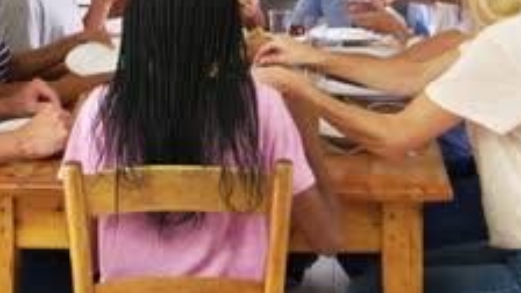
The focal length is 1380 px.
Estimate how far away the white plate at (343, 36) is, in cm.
363.7
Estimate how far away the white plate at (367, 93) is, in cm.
308.4
